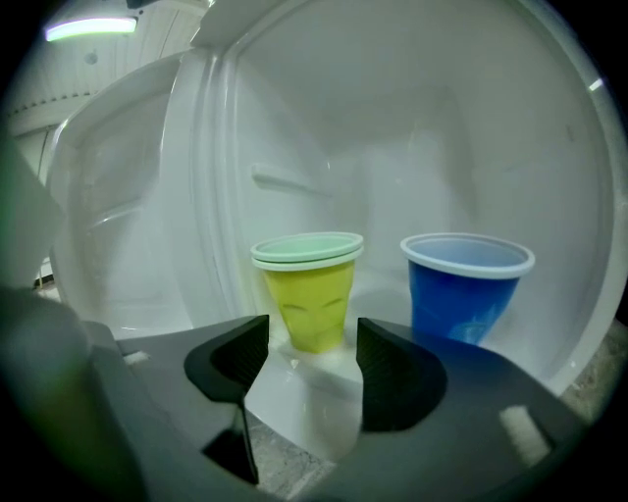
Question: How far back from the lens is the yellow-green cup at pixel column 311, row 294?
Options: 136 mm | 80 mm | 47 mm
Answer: 80 mm

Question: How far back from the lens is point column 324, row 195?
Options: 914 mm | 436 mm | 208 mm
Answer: 208 mm

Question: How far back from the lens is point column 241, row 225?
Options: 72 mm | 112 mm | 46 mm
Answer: 112 mm

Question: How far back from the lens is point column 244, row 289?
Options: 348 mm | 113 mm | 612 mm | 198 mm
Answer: 113 mm

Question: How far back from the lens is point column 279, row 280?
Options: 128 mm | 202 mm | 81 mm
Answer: 81 mm

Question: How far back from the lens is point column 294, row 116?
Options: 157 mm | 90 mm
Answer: 157 mm

